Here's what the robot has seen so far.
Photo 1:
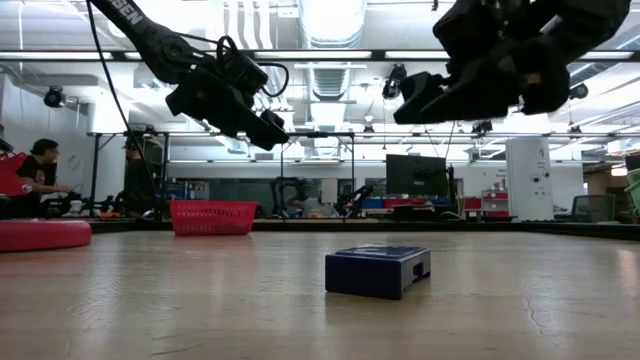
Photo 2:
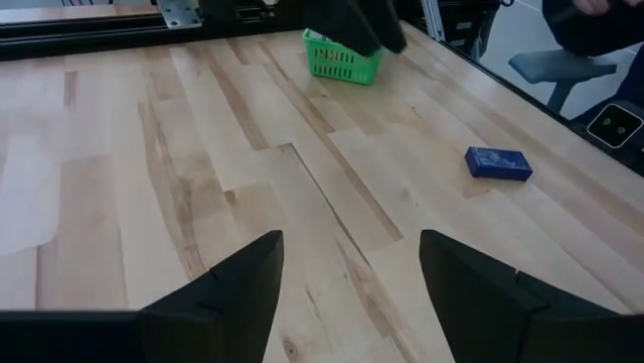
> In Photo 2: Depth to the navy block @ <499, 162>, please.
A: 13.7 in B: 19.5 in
A: 13.7 in
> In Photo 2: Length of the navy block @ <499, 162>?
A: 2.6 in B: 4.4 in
A: 2.6 in
